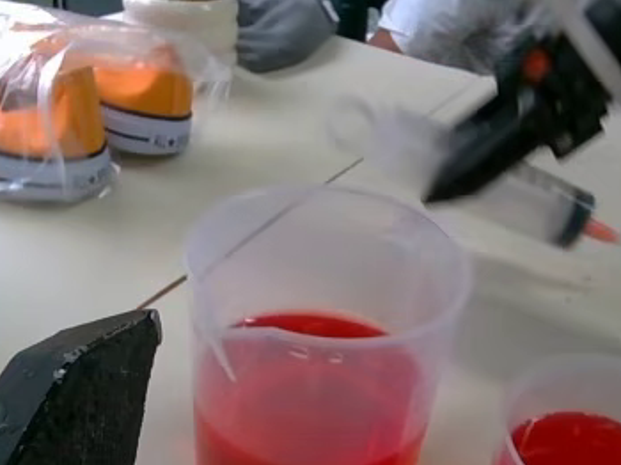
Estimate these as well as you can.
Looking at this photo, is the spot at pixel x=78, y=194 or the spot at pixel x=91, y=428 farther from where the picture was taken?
spot at pixel x=78, y=194
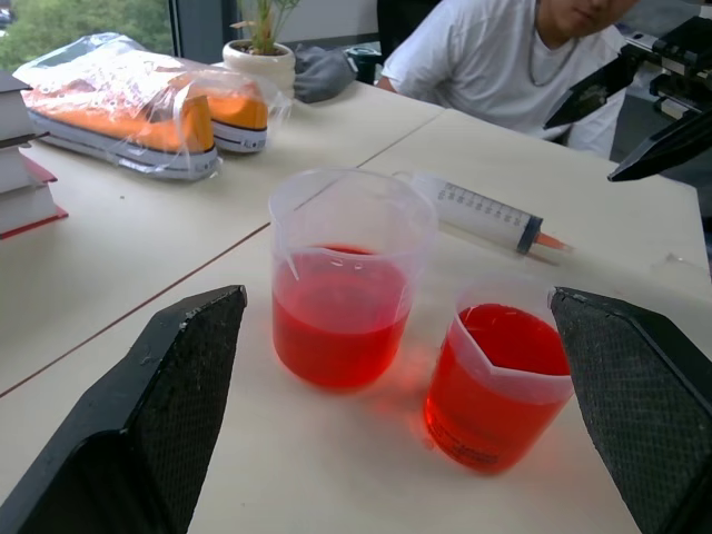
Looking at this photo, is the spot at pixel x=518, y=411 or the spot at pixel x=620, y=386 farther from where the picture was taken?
spot at pixel x=518, y=411
